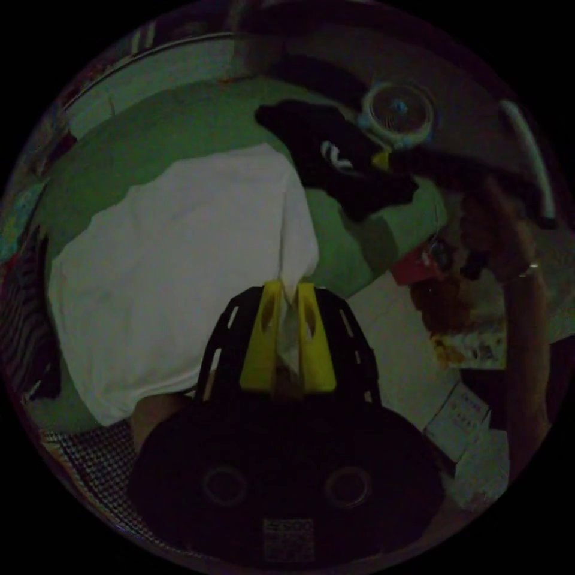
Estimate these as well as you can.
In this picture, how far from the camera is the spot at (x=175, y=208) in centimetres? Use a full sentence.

From where the picture was taken, the spot at (x=175, y=208) is about 26.6 cm away.

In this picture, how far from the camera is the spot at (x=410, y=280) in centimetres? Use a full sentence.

From where the picture was taken, the spot at (x=410, y=280) is about 101.7 cm away.

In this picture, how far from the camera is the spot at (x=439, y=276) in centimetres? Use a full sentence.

From where the picture was taken, the spot at (x=439, y=276) is about 78.8 cm away.

